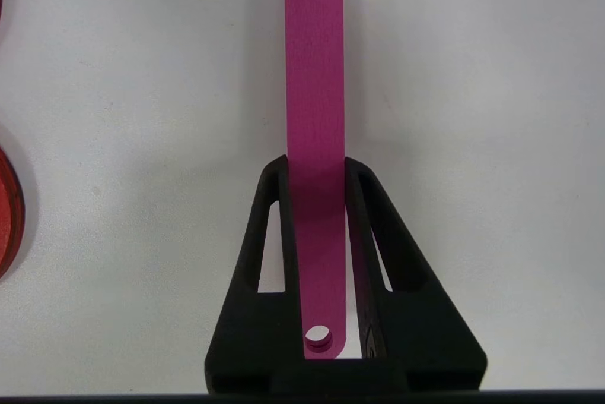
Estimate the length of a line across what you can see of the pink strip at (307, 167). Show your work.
Physical span ≈ 1.7 cm
Endpoints: (288, 168), (344, 167)
Span in the image = √((344 - 288)² + (168 - 167)²) = 56 px
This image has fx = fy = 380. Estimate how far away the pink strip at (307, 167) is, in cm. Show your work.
Depth = focal length · physical span / span in the image = 380 · 1.7 / 56 = 11.5 cm
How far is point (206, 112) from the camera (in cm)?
13.0
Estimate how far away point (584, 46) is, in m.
0.137
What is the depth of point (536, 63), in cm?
13.6
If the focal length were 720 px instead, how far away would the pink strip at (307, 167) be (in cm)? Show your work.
Depth = focal length · physical span / span in the image = 720 · 1.7 / 56 = 21.9 cm
